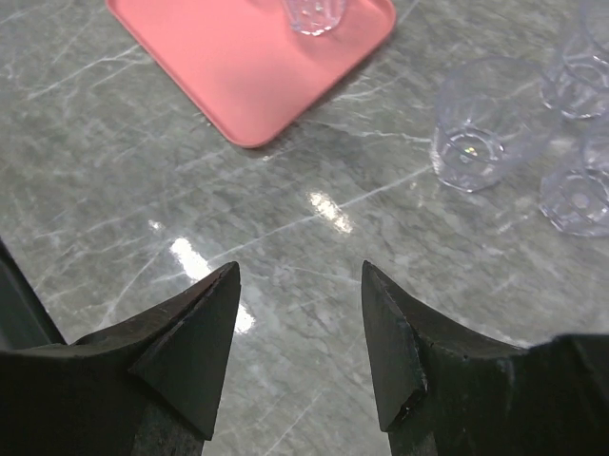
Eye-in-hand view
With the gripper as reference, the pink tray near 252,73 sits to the left.
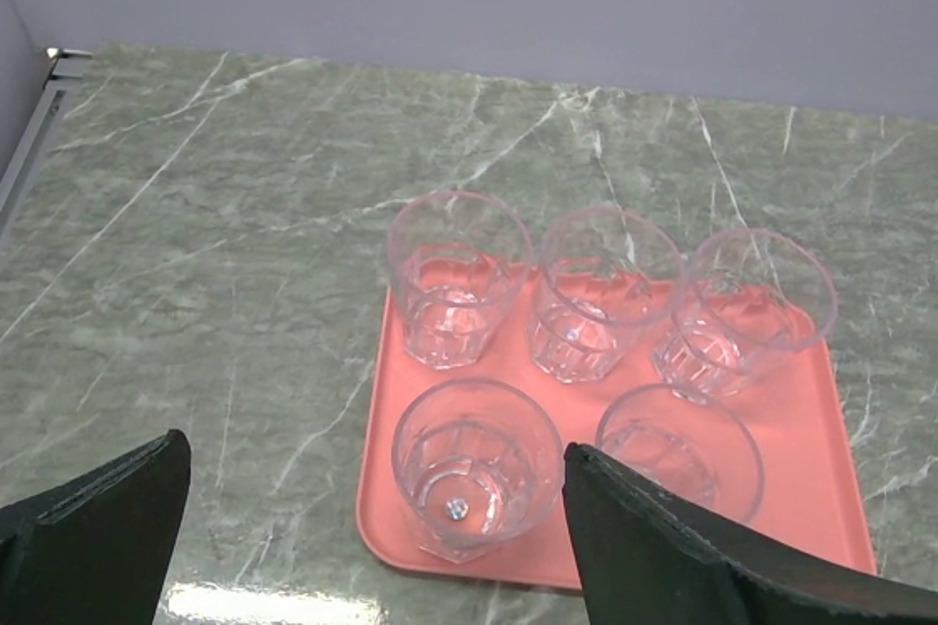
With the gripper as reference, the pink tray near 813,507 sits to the right.
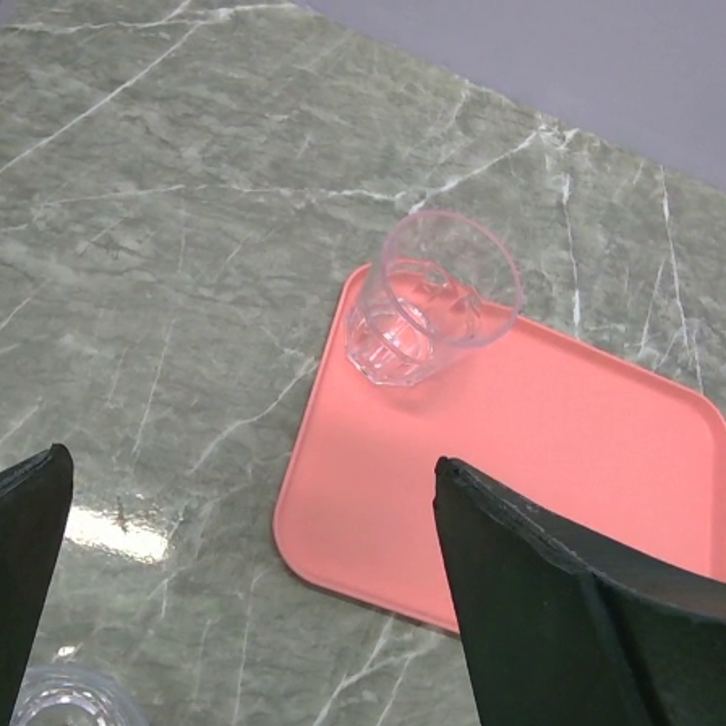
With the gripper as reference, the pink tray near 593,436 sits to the right.
